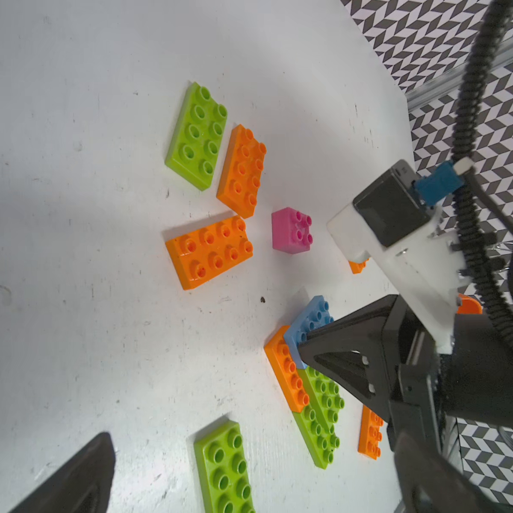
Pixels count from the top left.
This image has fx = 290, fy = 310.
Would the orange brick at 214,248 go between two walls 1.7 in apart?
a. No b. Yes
b. Yes
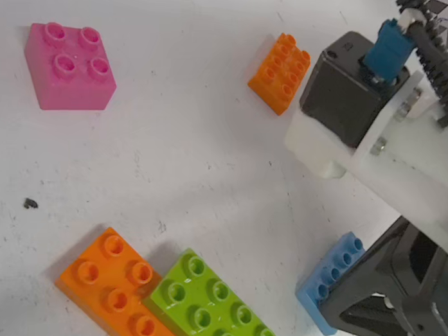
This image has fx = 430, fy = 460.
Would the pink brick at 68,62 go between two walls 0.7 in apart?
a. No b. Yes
a. No
